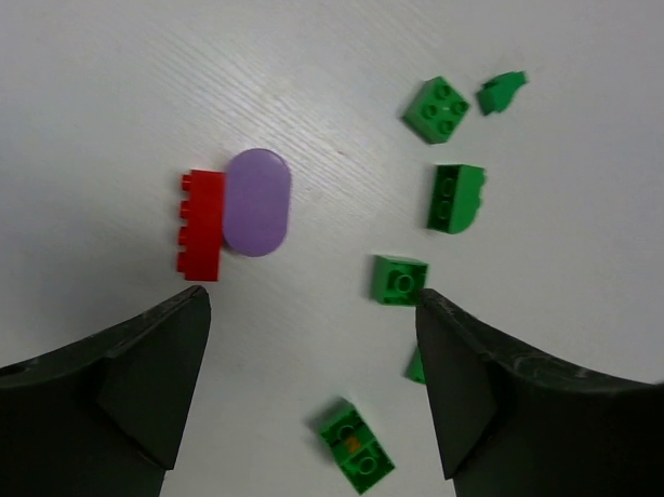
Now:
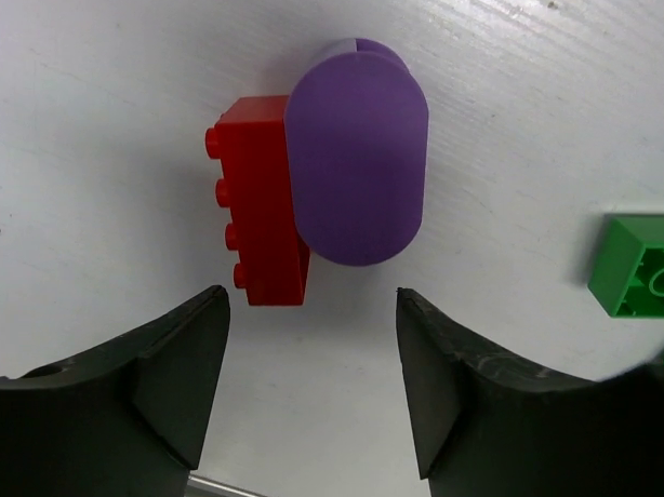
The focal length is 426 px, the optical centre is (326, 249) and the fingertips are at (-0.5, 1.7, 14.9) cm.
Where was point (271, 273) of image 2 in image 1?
[202, 261]
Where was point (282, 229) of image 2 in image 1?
[214, 233]
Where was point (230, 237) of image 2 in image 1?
[182, 237]
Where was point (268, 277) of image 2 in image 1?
[200, 263]
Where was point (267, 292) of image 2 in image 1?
[197, 272]
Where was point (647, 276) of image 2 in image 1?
[393, 280]
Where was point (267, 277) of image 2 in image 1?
[200, 263]
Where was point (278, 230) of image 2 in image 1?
[212, 234]
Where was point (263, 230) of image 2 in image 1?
[203, 233]
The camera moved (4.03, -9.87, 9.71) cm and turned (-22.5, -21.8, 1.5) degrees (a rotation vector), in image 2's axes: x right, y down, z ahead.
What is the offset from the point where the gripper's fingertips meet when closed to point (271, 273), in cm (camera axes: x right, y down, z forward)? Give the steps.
In image 1: (202, 261)
Lens distortion: small
With the camera's turn undone = (202, 261) rotated by (22.5, 21.8, -1.5) degrees = (365, 88)
Parallax in y = 88 - 273 = -185 px
Pixels from centre = 88 - 249 = -161 px
Depth = (focal length * move down - pixels from centre * move ahead) / parallax = (426 * (-9.87) - (-161) * 9.71) / (-185) = (-4204.62 - (-1563.31)) / (-185) = -2641.31 / (-185) = 14.3 cm
Right of the camera = (x - centre x) * depth / focal length = (271 - 326) * 14.3 / 426 = -1.8 cm
Down from the camera = (y - centre y) * depth / focal length = (273 - 249) * 14.3 / 426 = 0.8 cm
Offset = (right, down, depth) - fingertips = (-1.8, 0.8, 14.3) - (-0.5, 1.7, 14.9) = (-1.3, -0.9, -0.6) cm
Between the fingers? maybe
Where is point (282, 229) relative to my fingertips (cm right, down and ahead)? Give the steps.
In image 1: (214, 233)
Lens distortion: small
With the camera's turn undone = (214, 233) rotated by (22.5, 21.8, -1.5) degrees = (375, 55)
Parallax in y = 55 - 229 = -174 px
Pixels from centre = 55 - 249 = -194 px
Depth = (focal length * move down - pixels from centre * move ahead) / parallax = (426 * (-9.87) - (-194) * 9.71) / (-174) = (-4204.62 - (-1883.74)) / (-174) = -2320.88 / (-174) = 13.3 cm
Right of the camera = (x - centre x) * depth / focal length = (282 - 326) * 13.3 / 426 = -1.4 cm
Down from the camera = (y - centre y) * depth / focal length = (229 - 249) * 13.3 / 426 = -0.6 cm
Offset = (right, down, depth) - fingertips = (-1.4, -0.6, 13.3) - (-0.5, 1.7, 14.9) = (-0.9, -2.3, -1.6) cm
Between the fingers? no
